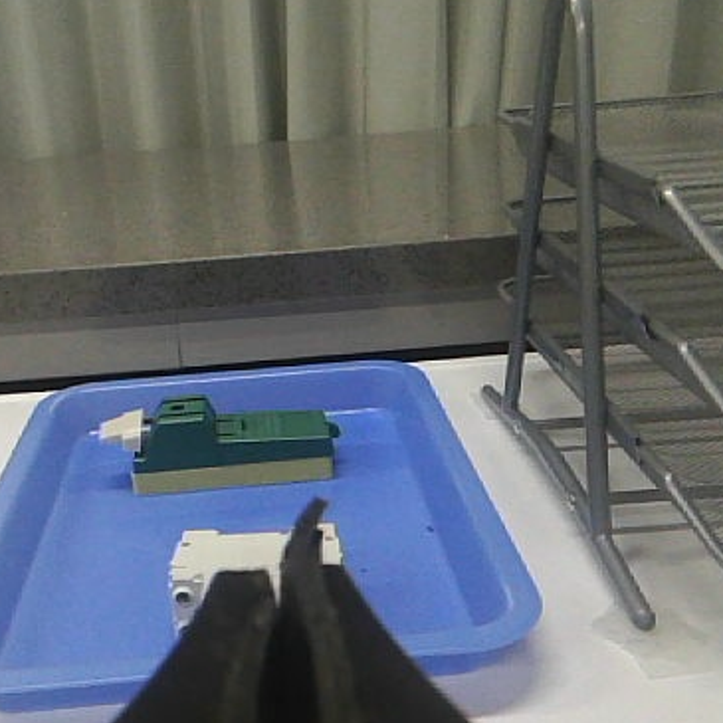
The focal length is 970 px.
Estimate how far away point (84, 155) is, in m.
1.229
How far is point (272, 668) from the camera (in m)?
0.106
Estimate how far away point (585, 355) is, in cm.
46.6
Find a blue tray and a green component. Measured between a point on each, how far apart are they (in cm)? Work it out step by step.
Blue tray: at (52, 617), depth ~ 47.2 cm
Green component: at (268, 444), depth ~ 57.4 cm
Offset in the image plane ~ 13.1 cm
Depth offset = 57.4 - 47.2 = 10.2 cm
Distance = sqrt(offset in the image plane**2 + depth offset**2) = sqrt(13.1**2 + 10.2**2) = 16.6 cm
